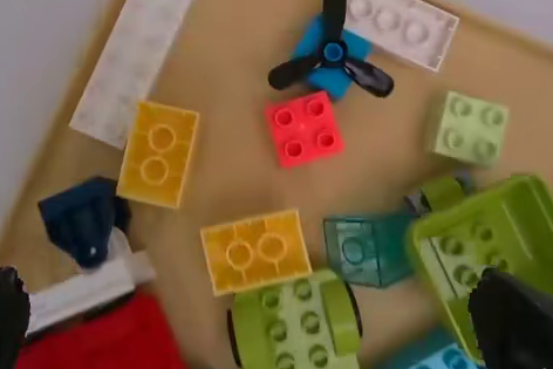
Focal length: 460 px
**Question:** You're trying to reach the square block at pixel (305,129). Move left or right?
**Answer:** right

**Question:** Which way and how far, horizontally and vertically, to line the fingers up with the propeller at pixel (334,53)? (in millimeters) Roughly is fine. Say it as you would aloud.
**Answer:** right by forty-four millimetres / up by seven millimetres

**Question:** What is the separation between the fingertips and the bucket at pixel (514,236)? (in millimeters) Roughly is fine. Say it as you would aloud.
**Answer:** one hundred eighty millimetres

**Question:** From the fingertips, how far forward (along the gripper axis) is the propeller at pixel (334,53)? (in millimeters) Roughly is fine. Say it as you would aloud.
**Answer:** one hundred forty-eight millimetres

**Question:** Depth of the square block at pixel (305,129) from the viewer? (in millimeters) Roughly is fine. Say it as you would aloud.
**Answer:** two hundred twenty-seven millimetres

